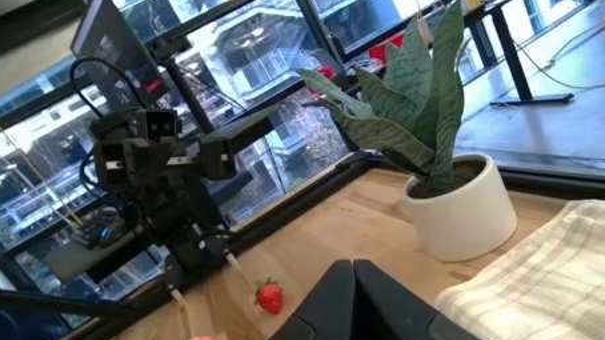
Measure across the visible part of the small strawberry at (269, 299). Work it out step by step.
Actual span ≈ 4.2 cm
Opposite edges: (269, 278), (269, 312)
Apparent span = 312 - 278 = 34 px
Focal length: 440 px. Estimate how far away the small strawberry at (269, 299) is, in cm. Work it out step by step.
Distance from the camera = focal length × actual span / apparent span = 440 × 4.2 / 34 = 54.4 cm
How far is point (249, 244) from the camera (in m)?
0.78
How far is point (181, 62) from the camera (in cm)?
331.9
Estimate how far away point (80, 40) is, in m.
1.40
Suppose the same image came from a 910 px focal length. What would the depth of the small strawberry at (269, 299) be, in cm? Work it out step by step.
Distance from the camera = focal length × actual span / apparent span = 910 × 4.2 / 34 = 112.4 cm
